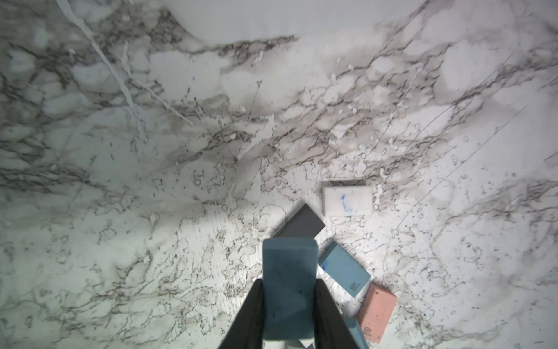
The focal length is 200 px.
Quick one: depth of the surface at (x=490, y=284)?
20.0 centimeters.
Depth of the teal-blue eraser at (x=288, y=265) from the viewer?
8.1 centimeters.
Calculate the distance from the surface at (x=69, y=136) to the teal-blue eraser at (x=288, y=265).
19.4 centimeters.
what depth is the surface at (x=481, y=12) at
18.3 centimeters.
Please report the distance between the lens and the surface at (x=268, y=73).
16.5 centimeters.
Quick one: depth of the surface at (x=59, y=83)?
14.9 centimeters.
What is the depth value of the surface at (x=387, y=244)?
18.6 centimeters.
Compute the depth of the surface at (x=69, y=136) in camera coordinates.
15.1 centimeters.
